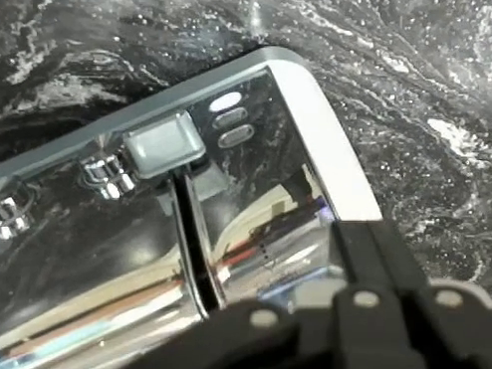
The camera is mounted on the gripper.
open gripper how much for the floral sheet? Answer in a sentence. I can't find the floral sheet in this picture.
Point to the grey press handle. (164, 144)
